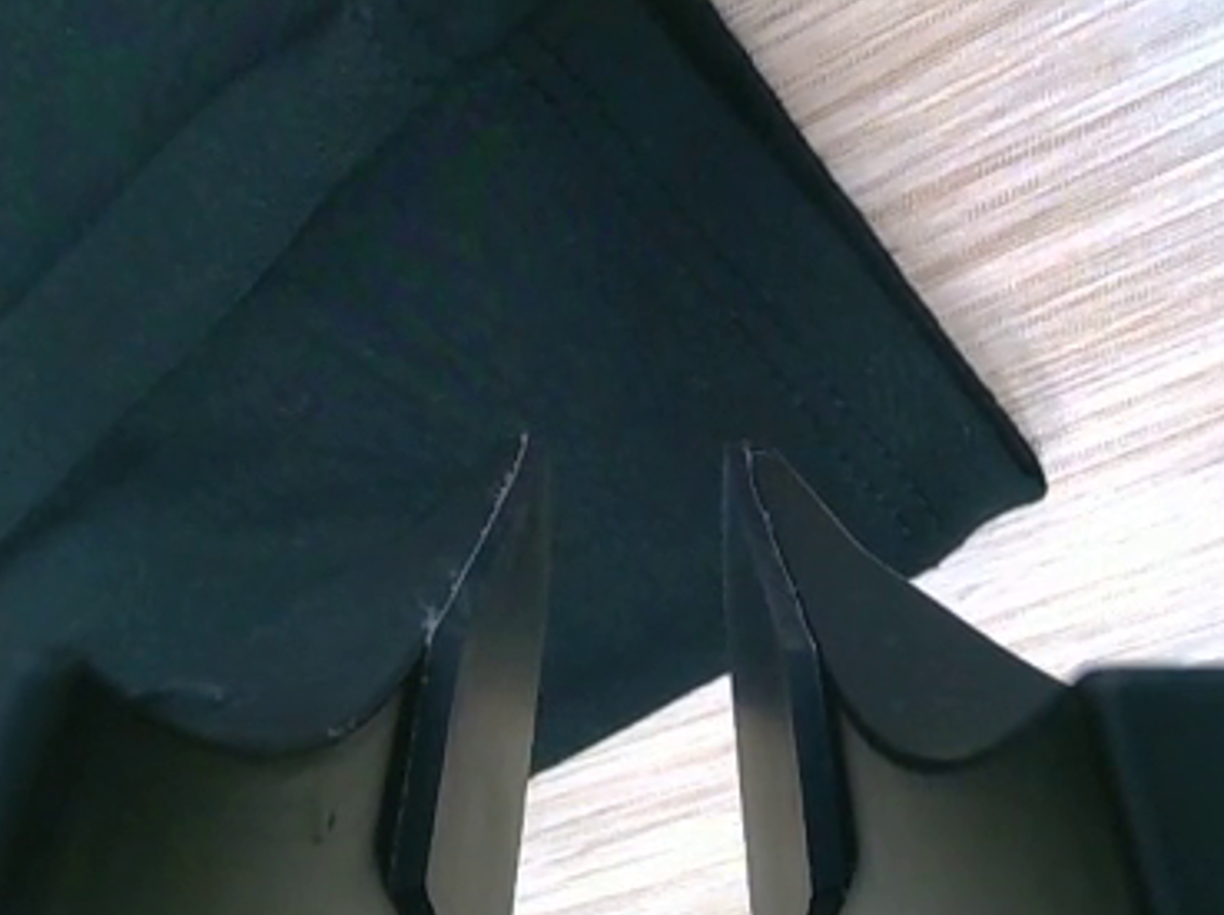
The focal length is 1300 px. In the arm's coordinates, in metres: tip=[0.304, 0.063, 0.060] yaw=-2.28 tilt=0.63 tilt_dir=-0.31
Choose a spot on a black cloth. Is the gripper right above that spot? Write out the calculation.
Black cloth: pixel (164, 114)
Where the gripper would land: (719, 344)
Gap right in the image ~ -0.088 m
Gap up in the image ~ 0.030 m
Image right, in the arm's axes = (cos(yaw), sin(yaw)) = (cos(-2.28), sin(-2.28)) = (-0.651, -0.759)
Image up, in the arm's axes = (-sin(yaw), cos(yaw)) = (0.759, -0.651)
Move = gap right * image right + gap up * image up = -0.088 * (-0.651, -0.759) + 0.030 * (0.759, -0.651) = (0.080, 0.047) m
Goal = tip + move = (0.304, 0.063) + (0.080, 0.047) = (0.384, 0.110) m
Length of the move = sqrt(0.080**2 + 0.047**2) = 0.093 m
Lined up (within 0.02 m)? 0.093 >= 0.02, so no
